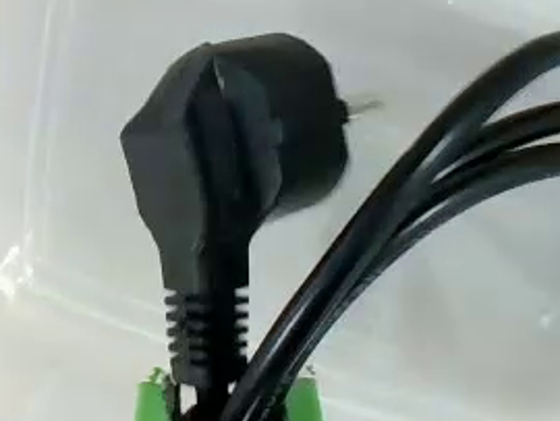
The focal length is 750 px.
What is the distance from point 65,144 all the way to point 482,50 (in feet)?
0.447

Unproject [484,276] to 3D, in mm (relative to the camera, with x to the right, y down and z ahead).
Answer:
(65, 21, 234)

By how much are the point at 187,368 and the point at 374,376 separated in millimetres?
139

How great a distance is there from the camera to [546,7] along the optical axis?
0.195 metres

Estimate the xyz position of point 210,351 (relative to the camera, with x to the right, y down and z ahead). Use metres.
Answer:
(-0.012, 0.025, 0.130)

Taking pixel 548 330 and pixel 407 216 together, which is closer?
pixel 407 216

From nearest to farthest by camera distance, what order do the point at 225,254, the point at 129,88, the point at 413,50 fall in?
the point at 225,254
the point at 413,50
the point at 129,88

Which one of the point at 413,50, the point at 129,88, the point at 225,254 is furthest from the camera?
the point at 129,88

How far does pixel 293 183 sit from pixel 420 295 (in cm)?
13.0

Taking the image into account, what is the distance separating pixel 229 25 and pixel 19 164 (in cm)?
8.9

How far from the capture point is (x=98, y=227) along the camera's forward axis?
0.837ft

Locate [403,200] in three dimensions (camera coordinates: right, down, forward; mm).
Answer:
(21, -2, 130)

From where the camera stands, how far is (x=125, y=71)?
229 millimetres

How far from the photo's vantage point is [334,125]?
0.128m

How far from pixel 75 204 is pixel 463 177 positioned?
15.5 cm

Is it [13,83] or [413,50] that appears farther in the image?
[13,83]

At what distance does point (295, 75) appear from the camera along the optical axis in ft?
0.401

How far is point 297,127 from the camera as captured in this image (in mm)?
121

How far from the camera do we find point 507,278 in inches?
9.14

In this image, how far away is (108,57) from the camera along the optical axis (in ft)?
0.747

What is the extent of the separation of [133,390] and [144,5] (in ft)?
0.464

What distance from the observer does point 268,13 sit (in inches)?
8.39

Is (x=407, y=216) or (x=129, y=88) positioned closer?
(x=407, y=216)
